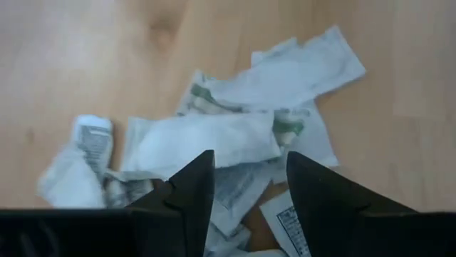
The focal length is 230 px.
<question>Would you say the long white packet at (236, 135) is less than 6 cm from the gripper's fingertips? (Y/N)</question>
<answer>Y.</answer>
